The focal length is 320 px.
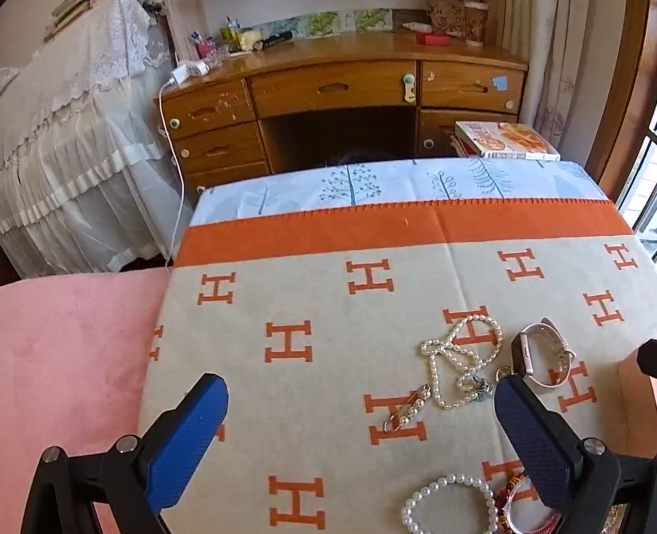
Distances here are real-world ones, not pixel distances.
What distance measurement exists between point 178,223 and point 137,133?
16.25 inches

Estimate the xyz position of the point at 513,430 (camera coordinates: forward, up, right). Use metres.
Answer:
(0.081, -0.054, 0.060)

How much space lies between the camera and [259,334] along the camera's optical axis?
30.6 cm

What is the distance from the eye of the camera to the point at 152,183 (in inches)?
40.36

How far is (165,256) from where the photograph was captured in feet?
4.070

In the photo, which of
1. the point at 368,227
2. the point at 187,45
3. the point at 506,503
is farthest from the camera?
the point at 187,45

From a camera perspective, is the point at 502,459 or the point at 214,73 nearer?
the point at 502,459

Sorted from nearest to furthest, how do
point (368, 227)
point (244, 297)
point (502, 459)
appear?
point (502, 459) → point (244, 297) → point (368, 227)

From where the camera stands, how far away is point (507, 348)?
0.834 ft

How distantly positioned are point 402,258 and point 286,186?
21.9 cm

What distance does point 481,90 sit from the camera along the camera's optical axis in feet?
2.529

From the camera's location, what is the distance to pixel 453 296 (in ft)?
0.983

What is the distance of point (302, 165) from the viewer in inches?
49.62

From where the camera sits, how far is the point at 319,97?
33.89 inches

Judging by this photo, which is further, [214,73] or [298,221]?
[214,73]

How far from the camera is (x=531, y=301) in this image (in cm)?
28.0

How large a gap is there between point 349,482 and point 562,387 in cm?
20.8

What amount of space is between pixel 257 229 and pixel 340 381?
230 millimetres

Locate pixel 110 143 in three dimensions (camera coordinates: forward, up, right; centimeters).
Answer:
(85.0, 43.5, -76.1)

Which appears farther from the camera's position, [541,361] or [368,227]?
[368,227]

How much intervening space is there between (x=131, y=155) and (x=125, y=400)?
0.866 meters

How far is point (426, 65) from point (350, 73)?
221 millimetres

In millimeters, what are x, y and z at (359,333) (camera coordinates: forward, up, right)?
(291, -62, 29)
